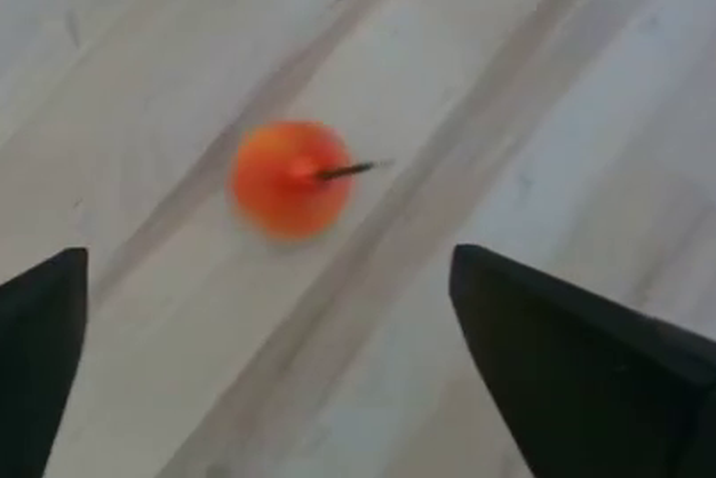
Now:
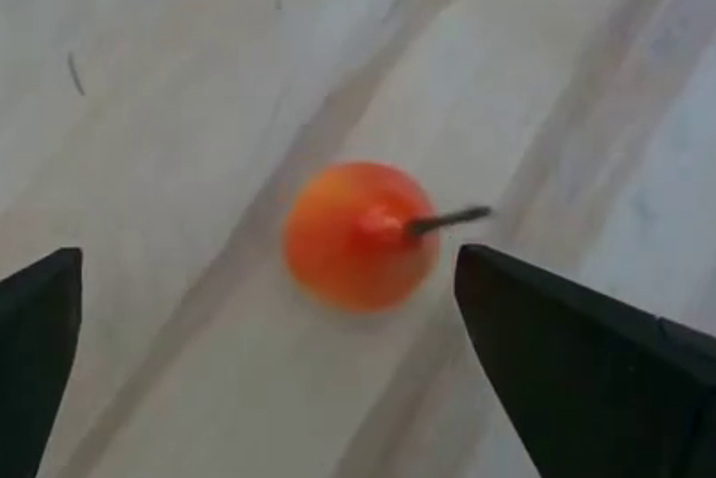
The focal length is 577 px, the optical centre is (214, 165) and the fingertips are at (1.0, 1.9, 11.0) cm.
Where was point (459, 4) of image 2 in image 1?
out of view
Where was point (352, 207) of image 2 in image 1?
[283, 157]
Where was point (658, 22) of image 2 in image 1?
[566, 24]
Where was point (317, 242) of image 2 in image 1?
[253, 182]
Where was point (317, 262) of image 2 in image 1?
[253, 197]
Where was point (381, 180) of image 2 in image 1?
[310, 138]
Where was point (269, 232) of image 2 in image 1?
[223, 167]
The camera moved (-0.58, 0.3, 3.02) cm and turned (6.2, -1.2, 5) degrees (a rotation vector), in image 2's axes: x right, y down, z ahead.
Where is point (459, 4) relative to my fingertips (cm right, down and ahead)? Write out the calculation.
Same point in image 1: out of view, so can't triangulate
Depth by eye ~ 14.9 cm
Right of the camera = (x - centre x) * depth / focal length = (459 - 214) * 14.9 / 577 = 6.3 cm
Down from the camera = (y - centre y) * depth / focal length = (4 - 165) * 14.9 / 577 = -4.2 cm
Offset = (right, down, depth) - fingertips = (6.3, -4.2, 14.9) - (1.0, 1.9, 11.0) = (5.3, -6.1, 3.9) cm
Between the fingers? no
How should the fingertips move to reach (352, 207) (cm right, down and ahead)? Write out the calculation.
Same point in image 1: (283, 157)
Lens distortion: small
Without the rotation = (283, 157) rotated by (-6.2, 1.2, -5) degrees = (297, 213)
Disparity in x = 297 - 352 = -55 px
Pixels from centre = 297 - 214 = 83 px
Depth = (focal length * move right - pixels from centre * move ahead) / disparity = (577 * (-0.58) - 83 * 3.02) / (-55) = (-334.66 - 250.66) / (-55) = -585.32 / (-55) = 10.6 cm
Right of the camera = (x - centre x) * depth / focal length = (352 - 214) * 10.6 / 577 = 2.5 cm
Down from the camera = (y - centre y) * depth / focal length = (207 - 165) * 10.6 / 577 = 0.8 cm
Offset = (right, down, depth) - fingertips = (2.5, 0.8, 10.6) - (1.0, 1.9, 11.0) = (1.5, -1.1, -0.4) cm
Between the fingers? maybe
